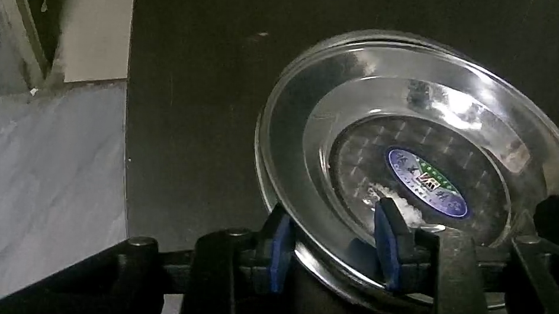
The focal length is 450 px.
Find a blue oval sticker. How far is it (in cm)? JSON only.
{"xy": [420, 177], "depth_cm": 18.2}
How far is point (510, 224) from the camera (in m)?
0.18
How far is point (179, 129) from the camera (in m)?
0.23
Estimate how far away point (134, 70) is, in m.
0.24
